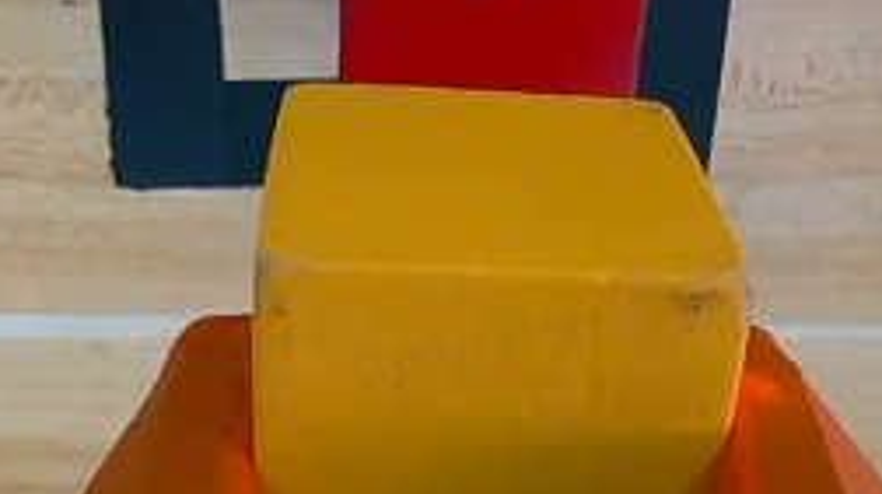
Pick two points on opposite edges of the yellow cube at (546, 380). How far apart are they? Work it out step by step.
True size ~ 4.0 cm
Edge pixels: (256, 367), (734, 390)
Size in the image = sqrt((734 - 256)**2 + (390 - 367)**2) = 479 px
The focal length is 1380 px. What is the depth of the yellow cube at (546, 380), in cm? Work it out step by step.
Depth = focal length * true size / size in the image = 1380 * 4.0 / 479 = 11.5 cm
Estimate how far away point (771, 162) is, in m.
0.232
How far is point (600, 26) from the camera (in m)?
0.178
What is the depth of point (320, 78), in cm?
22.7
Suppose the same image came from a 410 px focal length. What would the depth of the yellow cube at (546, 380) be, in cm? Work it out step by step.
Depth = focal length * true size / size in the image = 410 * 4.0 / 479 = 3.4 cm
